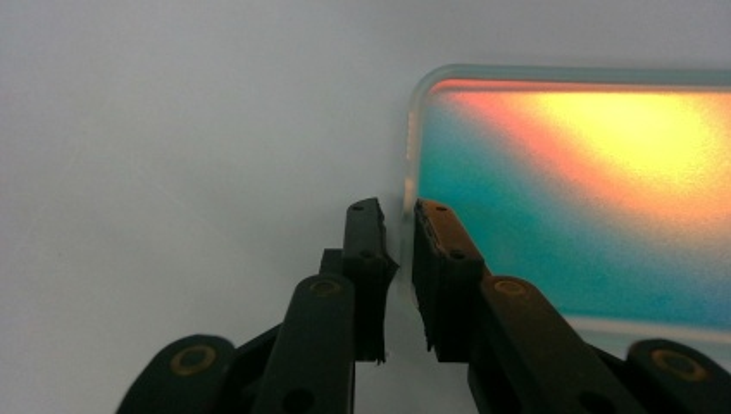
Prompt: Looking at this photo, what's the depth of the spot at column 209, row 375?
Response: approximately 53 millimeters

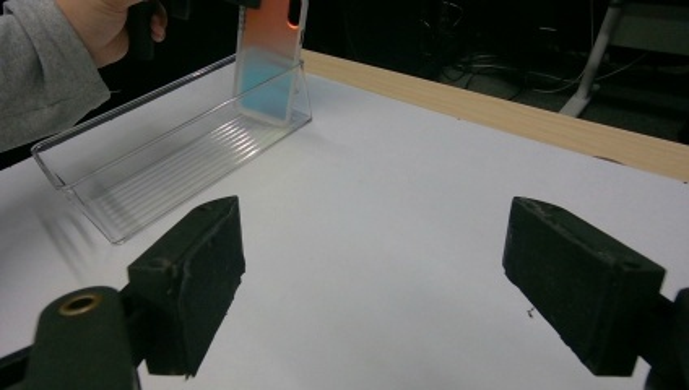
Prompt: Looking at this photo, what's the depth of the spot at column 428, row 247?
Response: approximately 272 millimeters

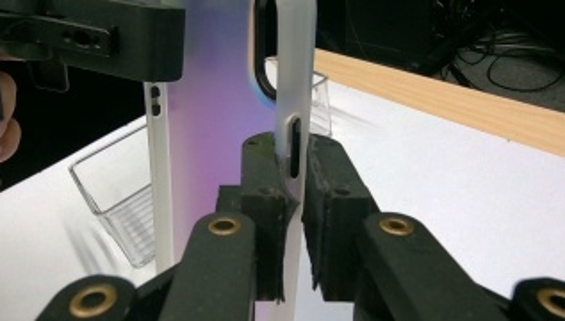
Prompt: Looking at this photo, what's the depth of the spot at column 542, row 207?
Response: approximately 318 millimeters

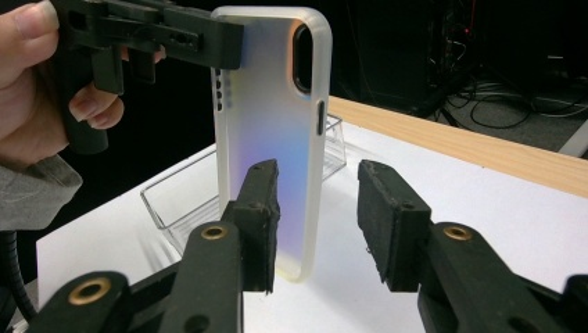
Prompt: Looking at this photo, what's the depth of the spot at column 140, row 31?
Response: approximately 142 millimeters

